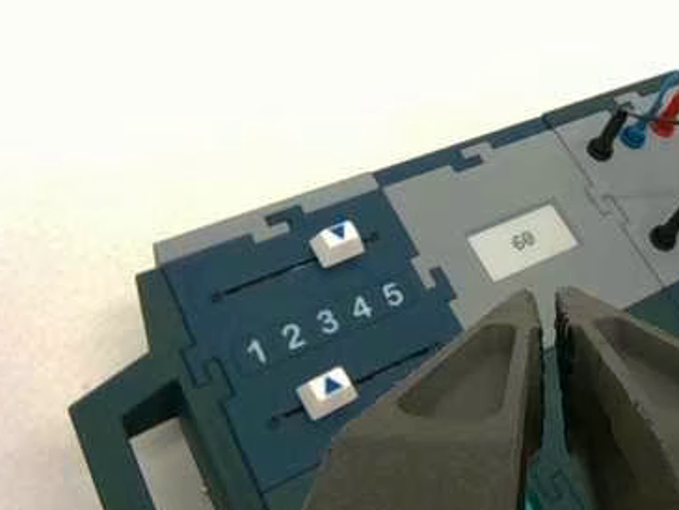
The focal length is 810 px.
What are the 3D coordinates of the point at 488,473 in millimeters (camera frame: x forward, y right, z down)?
(77, 14, 21)

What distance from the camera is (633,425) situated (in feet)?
0.282

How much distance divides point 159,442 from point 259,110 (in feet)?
0.609

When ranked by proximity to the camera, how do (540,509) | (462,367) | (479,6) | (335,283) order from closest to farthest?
1. (462,367)
2. (540,509)
3. (335,283)
4. (479,6)

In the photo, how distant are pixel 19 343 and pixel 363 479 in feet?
1.084

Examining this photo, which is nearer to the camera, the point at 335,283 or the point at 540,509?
the point at 540,509

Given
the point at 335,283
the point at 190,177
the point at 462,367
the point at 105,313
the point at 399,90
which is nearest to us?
the point at 462,367

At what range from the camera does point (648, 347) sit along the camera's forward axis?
10.3cm

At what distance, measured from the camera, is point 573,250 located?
0.367 m

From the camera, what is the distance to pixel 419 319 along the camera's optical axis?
342mm

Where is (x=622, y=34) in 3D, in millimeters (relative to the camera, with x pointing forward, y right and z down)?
(528, 196, -153)

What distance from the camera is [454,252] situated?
360mm

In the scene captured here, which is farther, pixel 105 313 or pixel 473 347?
pixel 105 313

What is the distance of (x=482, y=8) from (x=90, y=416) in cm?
35.1

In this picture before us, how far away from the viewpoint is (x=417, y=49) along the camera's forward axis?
49.1 centimetres

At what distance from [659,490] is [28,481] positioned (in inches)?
12.58

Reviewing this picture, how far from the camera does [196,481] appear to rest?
349 mm

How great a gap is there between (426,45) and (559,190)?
0.158 meters

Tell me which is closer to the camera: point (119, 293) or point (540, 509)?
point (540, 509)

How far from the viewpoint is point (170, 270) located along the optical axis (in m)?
0.340

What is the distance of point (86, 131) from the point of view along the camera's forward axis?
43.1cm

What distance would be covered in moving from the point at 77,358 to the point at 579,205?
0.775 feet

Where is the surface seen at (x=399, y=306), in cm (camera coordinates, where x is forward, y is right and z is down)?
(34.4, 2.6, 2.1)
